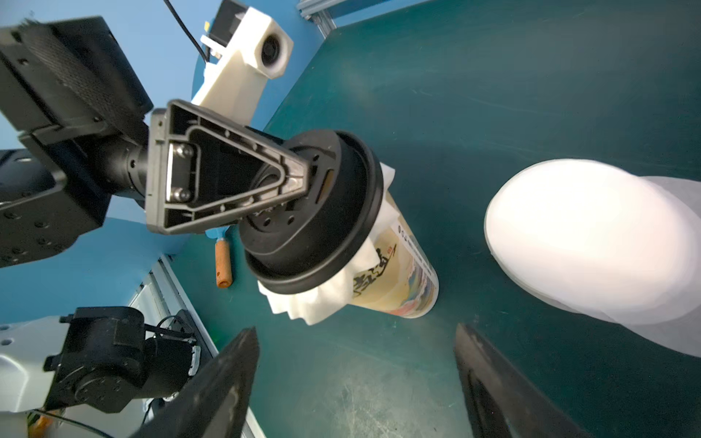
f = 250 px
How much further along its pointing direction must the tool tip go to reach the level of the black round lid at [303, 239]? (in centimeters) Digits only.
3.2

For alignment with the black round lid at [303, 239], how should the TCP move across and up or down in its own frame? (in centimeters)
2.2 left and 2.6 up

